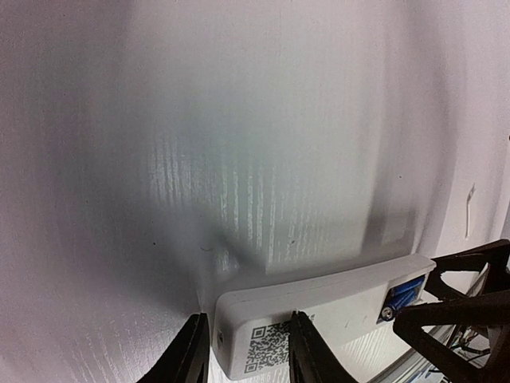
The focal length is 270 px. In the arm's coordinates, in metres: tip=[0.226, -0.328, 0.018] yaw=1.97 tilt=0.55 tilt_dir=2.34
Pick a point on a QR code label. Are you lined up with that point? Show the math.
QR code label: at (268, 351)
Going straight down, the gripper lands at: (246, 327)
Gap right in the picture ≈ 0.006 m
Gap up in the picture ≈ -0.010 m
Picture right, in the arm's axes = (cos(yaw), sin(yaw)) = (cos(1.97), sin(1.97)) = (-0.389, 0.921)
Picture up, in the arm's axes = (-sin(yaw), cos(yaw)) = (-0.921, -0.389)
Move = gap right × picture right + gap up × picture up = 0.006 × (-0.389, 0.921) + (-0.010) × (-0.921, -0.389) = (0.007, 0.009) m
Target = tip + move = (0.226, -0.328) + (0.007, 0.009) = (0.233, -0.319) m
Distance to move = √(0.007² + 0.009²) = 0.011 m
Lined up (within 0.02 m)? 0.011 < 0.02, so yes
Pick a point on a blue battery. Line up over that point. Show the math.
Blue battery: at (402, 299)
Going straight down, the gripper lands at: (246, 327)
Gap right in the picture ≈ 0.098 m
Gap up in the picture ≈ -0.023 m (measured in the arm's xy plane; from this camera angle, the point appears above the landing spot)
Picture right, in the arm's axes = (cos(yaw), sin(yaw)) = (cos(1.97), sin(1.97)) = (-0.389, 0.921)
Picture up, in the arm's axes = (-sin(yaw), cos(yaw)) = (-0.921, -0.389)
Move = gap right × picture right + gap up × picture up = 0.098 × (-0.389, 0.921) + (-0.023) × (-0.921, -0.389) = (-0.017, 0.099) m
Target = tip + move = (0.226, -0.328) + (-0.017, 0.099) = (0.209, -0.229) m
Distance to move = √((-0.017)² + 0.099²) = 0.100 m
Lined up to begin with (within 0.02 m)? 0.100 ≥ 0.02, so no
